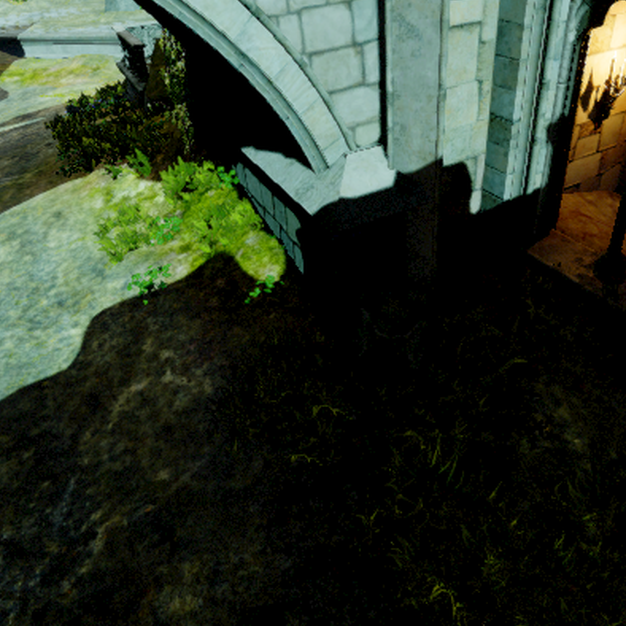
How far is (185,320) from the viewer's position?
669 cm

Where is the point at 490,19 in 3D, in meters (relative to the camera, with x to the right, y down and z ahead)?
(1.89, -3.13, 4.92)

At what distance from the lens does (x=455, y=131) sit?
5547mm

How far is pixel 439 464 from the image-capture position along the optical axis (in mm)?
4909

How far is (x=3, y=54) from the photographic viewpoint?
1987 centimetres

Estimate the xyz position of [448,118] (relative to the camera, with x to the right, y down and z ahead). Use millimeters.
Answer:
(1541, -2212, 5404)

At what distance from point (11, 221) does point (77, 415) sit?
474 centimetres

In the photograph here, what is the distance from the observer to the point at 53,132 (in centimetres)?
1192

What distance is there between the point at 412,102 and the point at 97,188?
6.50 metres

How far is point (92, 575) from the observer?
16.0 ft

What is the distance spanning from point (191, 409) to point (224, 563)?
1.64m

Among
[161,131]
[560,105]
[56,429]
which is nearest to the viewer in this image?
[560,105]

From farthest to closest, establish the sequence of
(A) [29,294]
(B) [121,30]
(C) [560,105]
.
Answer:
(B) [121,30] → (A) [29,294] → (C) [560,105]

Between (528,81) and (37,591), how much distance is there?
6.66 metres

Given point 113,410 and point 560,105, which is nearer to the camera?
point 560,105

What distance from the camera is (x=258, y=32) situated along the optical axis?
168 inches

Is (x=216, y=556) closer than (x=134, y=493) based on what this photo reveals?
Yes

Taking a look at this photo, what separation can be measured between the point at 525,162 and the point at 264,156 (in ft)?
10.6

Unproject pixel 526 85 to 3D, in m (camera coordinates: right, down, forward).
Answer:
(2.32, -2.47, 5.08)

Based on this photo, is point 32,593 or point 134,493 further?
point 134,493

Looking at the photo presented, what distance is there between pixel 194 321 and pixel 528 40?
199 inches

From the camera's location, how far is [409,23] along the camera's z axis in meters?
4.34

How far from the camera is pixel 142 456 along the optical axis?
219 inches
